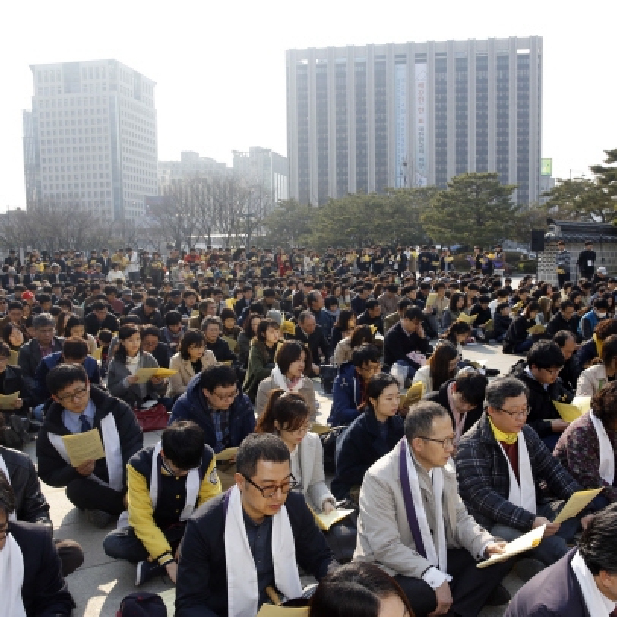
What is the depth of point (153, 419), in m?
6.707
